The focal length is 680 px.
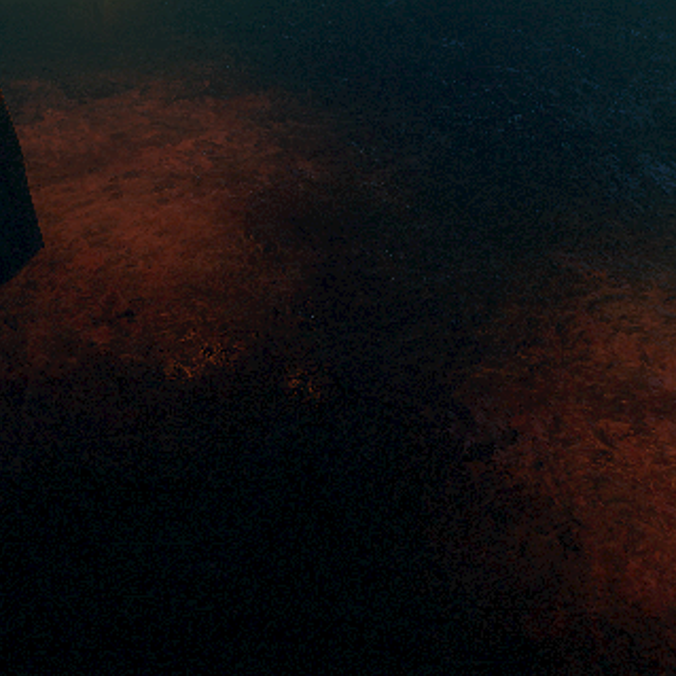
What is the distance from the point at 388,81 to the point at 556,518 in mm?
6617

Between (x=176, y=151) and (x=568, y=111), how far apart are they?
17.2 ft

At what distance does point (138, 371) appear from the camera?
582cm

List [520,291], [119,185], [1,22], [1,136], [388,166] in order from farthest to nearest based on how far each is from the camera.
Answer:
1. [1,22]
2. [388,166]
3. [119,185]
4. [520,291]
5. [1,136]

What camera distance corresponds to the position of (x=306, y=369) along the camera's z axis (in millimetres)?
5972

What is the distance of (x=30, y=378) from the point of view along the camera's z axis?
5631mm

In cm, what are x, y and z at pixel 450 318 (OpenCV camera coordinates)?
(102, -15, 649)

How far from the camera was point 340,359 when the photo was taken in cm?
606

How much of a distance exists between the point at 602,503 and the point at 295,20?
8860 millimetres

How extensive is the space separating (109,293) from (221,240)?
4.17 feet

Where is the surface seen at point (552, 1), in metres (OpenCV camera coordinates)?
(3.48, -5.52, 12.33)

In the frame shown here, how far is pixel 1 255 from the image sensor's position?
6437 millimetres

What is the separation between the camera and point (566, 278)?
7.03 m

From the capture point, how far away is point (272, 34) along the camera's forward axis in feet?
34.7

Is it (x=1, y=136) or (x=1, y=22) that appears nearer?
(x=1, y=136)

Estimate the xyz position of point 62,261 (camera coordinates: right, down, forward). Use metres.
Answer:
(-2.79, -0.75, 6.71)

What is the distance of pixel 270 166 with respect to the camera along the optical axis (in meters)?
8.15

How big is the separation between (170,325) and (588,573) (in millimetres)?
4060

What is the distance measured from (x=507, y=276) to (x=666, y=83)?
220 inches

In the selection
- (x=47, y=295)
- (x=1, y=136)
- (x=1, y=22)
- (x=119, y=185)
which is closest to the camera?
(x=1, y=136)

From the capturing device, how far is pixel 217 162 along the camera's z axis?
26.6 feet

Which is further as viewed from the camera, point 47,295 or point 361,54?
point 361,54

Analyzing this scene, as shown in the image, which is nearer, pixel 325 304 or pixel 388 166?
pixel 325 304
